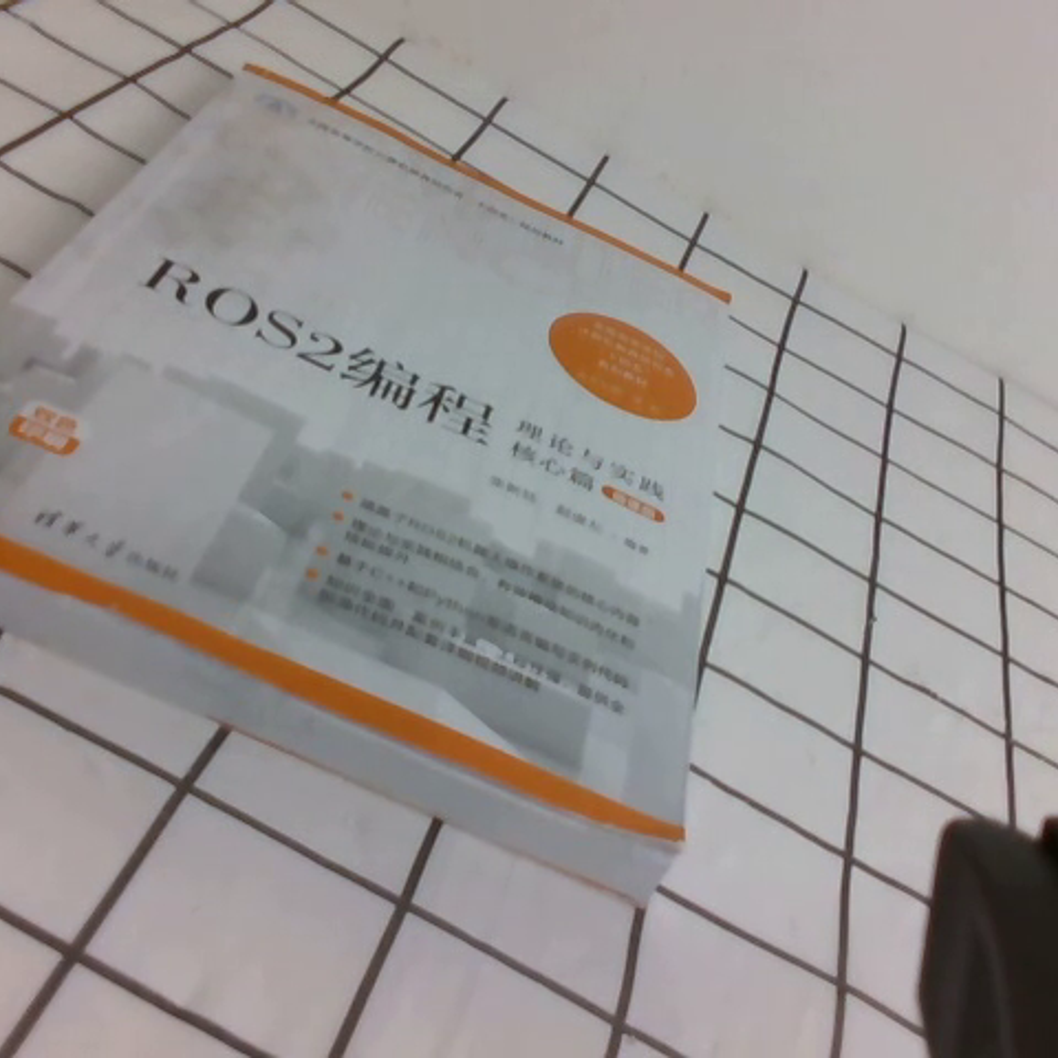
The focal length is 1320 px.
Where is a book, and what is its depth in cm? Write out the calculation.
Position in the image: (329, 450)
Endpoints: (16, 298), (701, 595)
Span in pixels = √((701 − 16)² + (595 − 298)²) = 747 px
Real span ≈ 18.7 cm
Distance from the camera = focal length × real span ÷ span in pixels = 1320 × 18.7 ÷ 747 = 33.0 cm
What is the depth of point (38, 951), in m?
0.227
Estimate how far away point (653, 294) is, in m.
0.461
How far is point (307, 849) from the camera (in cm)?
26.4
